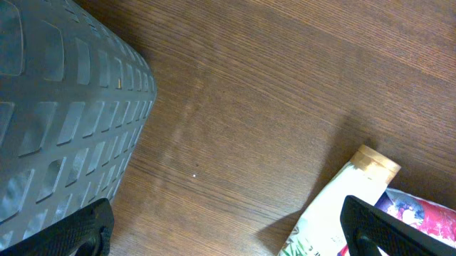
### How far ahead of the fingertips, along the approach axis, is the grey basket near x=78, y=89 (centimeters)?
~5.0 centimeters

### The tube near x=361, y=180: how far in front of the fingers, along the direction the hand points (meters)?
~0.144 meters

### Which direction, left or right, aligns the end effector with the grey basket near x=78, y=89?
left

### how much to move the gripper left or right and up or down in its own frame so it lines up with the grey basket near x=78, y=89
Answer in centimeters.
left by 8.1 centimeters, then up by 3.6 centimeters

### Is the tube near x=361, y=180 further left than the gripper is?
no

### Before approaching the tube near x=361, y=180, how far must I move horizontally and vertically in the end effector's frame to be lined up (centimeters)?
right by 15.6 centimeters, then down by 10.1 centimeters

